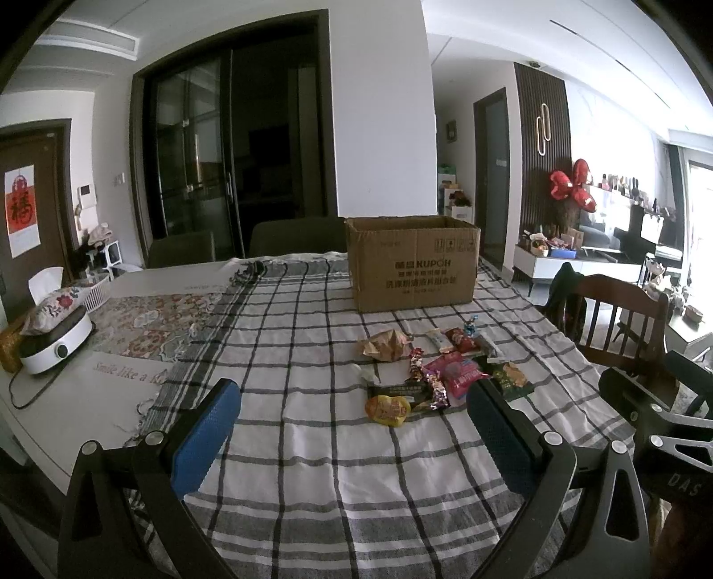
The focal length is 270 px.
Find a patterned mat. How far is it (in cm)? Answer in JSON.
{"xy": [152, 320], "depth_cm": 50.3}
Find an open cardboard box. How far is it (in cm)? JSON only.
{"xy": [411, 265], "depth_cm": 45.5}
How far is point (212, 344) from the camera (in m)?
0.42
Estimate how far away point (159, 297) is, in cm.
63.1
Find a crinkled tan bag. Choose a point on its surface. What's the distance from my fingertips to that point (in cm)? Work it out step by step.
Where the fingertips would meet: pixel (352, 374), depth ≈ 13.1 cm
Crinkled tan bag: pixel (385, 344), depth ≈ 35.6 cm
Forward = object depth - fingertip depth = 35.6 - 13.1 = 22.5 cm
Right of the fingertips ≈ 4.3 cm
Down from the fingertips ≈ 2.0 cm
Distance = √(forward² + right² + down²) = √(22.5² + 4.3² + 2.0²) = 23.0 cm
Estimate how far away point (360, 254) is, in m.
0.44
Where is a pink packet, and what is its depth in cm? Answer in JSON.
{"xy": [459, 373], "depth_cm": 29.5}
